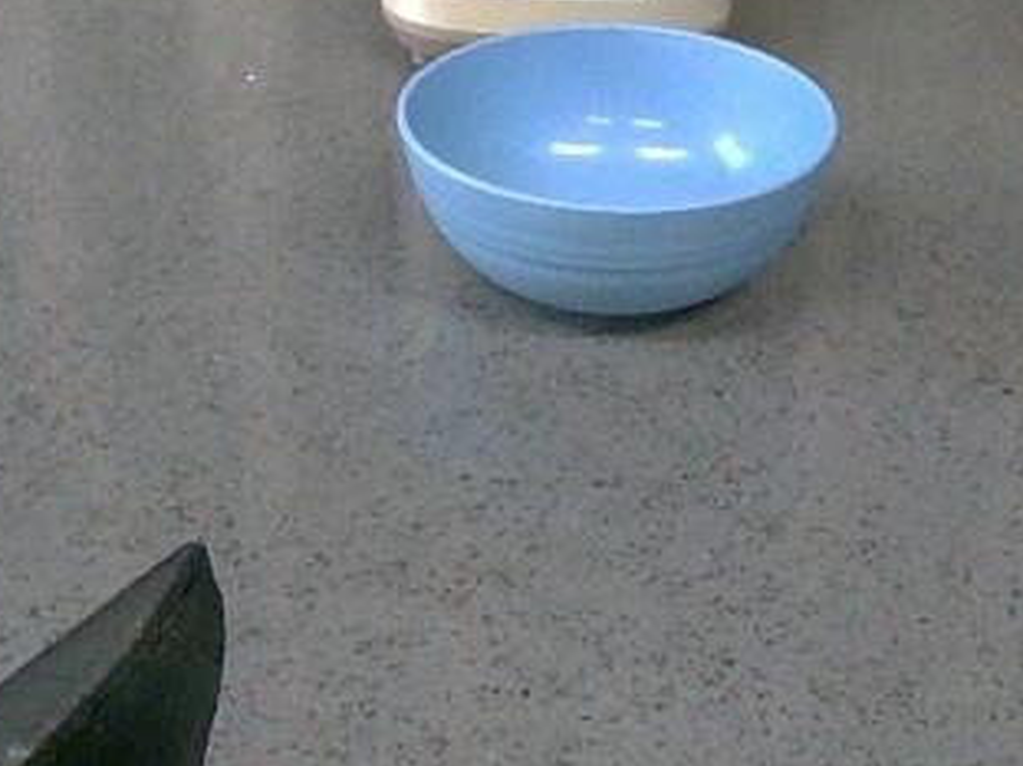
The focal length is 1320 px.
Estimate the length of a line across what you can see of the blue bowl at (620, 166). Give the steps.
Physical size ≈ 11.3 cm
Edges: (412, 172), (817, 172)
Apparent size = 817 - 412 = 405 px
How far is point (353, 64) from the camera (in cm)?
57.5
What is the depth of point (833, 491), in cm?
33.8
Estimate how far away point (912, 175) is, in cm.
49.6
